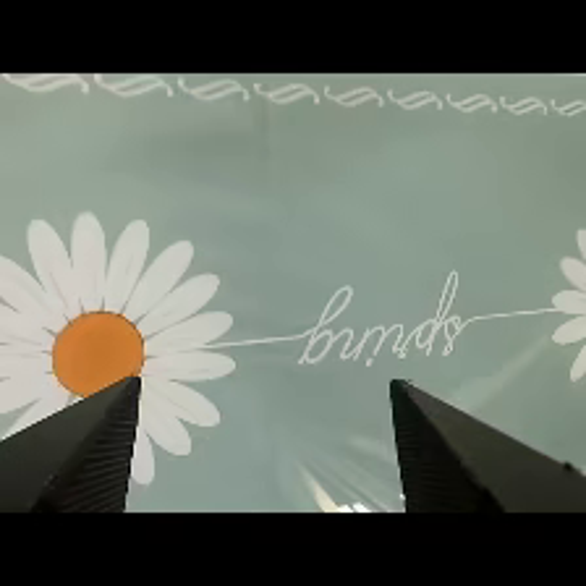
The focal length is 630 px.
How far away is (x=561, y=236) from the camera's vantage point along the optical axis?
0.366 m

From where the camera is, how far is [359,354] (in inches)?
12.62

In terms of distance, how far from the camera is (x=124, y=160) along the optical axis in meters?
0.265

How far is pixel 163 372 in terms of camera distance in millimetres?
281

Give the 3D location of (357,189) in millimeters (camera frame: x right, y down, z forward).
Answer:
(42, -56, 310)

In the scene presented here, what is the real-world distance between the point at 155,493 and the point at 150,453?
0.019 meters

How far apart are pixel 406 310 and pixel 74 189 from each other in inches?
6.87

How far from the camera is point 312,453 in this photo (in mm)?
316

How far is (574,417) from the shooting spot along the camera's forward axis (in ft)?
1.267

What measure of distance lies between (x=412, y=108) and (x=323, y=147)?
0.055 meters

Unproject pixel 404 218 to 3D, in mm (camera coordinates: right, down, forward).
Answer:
(67, -44, 323)

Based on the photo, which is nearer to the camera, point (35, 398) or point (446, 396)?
point (35, 398)

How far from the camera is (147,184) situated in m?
0.270

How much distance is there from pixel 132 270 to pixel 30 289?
1.65 inches

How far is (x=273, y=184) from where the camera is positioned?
0.293m

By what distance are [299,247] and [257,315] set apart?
0.126 ft

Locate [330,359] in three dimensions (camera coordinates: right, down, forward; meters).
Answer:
(0.029, 0.028, 0.314)

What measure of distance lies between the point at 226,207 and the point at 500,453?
21.3cm

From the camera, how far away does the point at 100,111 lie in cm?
26.0
